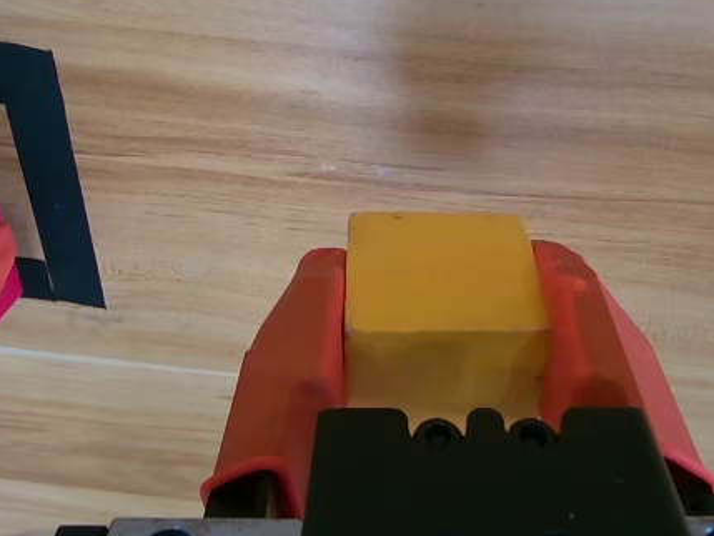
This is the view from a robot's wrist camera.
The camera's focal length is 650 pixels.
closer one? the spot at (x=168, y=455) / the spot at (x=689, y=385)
The closer one is the spot at (x=689, y=385).
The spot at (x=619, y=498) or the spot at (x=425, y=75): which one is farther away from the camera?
The spot at (x=425, y=75), it's more distant.
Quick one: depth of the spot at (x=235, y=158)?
Roughly 216 mm from the viewpoint.
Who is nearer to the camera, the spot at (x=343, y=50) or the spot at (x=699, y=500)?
Looks like the spot at (x=699, y=500).
